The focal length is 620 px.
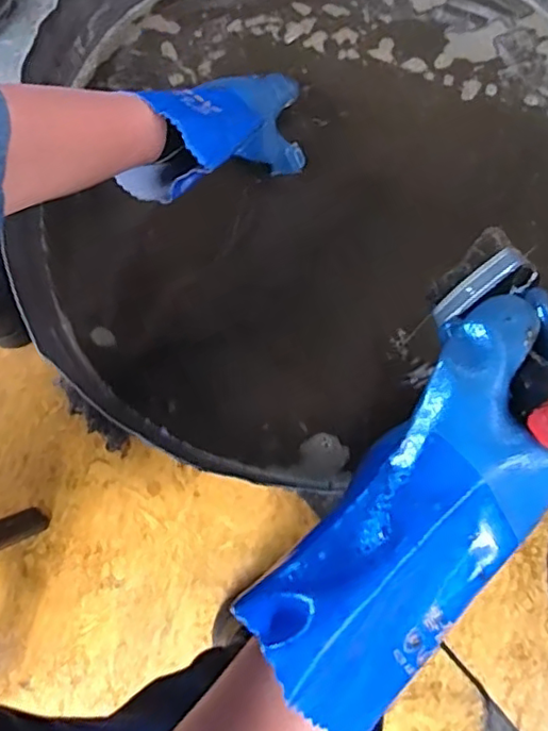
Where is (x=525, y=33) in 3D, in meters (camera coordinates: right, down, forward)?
(0.255, -0.339, 0.570)

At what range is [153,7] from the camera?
22.89 inches

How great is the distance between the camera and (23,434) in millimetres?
850

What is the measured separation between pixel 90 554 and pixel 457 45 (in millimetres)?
729

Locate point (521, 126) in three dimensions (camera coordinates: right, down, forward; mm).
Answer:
(239, -234, 558)

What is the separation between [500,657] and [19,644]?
0.566 meters

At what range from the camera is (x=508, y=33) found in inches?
22.39

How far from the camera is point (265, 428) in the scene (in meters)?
0.530

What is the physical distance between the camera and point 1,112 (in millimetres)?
320

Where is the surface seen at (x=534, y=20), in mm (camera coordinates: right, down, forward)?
(266, -354, 570)

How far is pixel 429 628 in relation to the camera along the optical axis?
293 mm

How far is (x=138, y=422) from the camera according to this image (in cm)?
52.9

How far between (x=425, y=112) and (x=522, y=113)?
0.094 meters

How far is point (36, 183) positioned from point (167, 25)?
31.1cm

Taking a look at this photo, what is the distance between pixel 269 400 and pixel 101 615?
422 mm

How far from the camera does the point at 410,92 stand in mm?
567

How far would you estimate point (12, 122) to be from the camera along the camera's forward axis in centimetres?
32.6

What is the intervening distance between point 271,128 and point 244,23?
0.144 m
